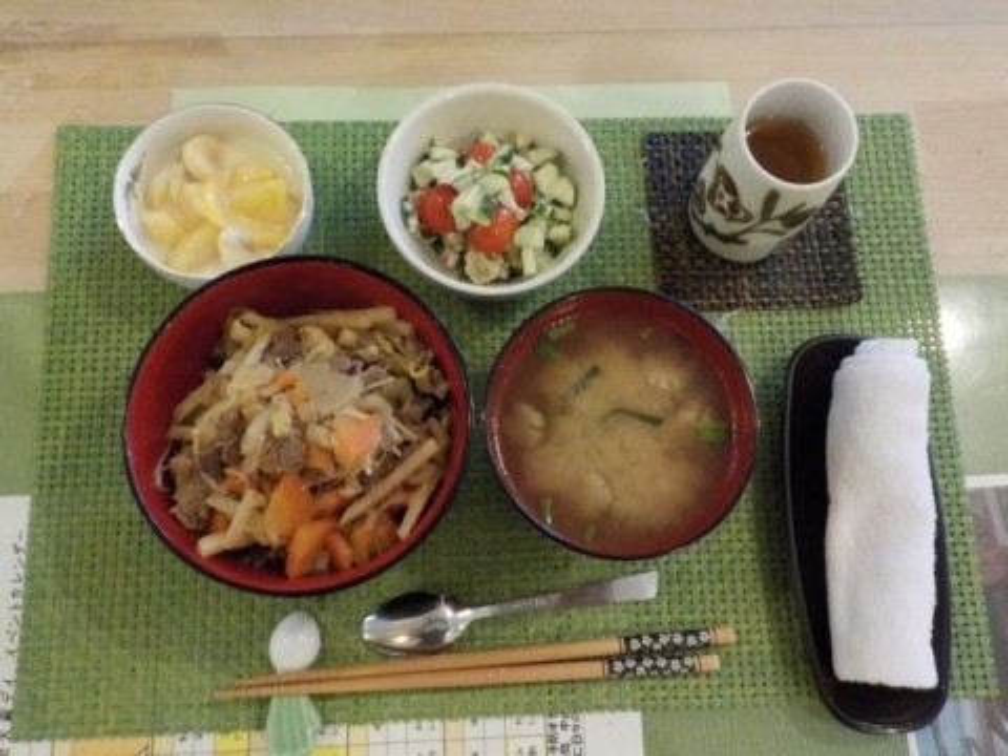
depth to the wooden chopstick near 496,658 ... 63.4 cm
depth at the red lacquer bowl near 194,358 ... 62.3 cm
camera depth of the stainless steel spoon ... 63.7 cm
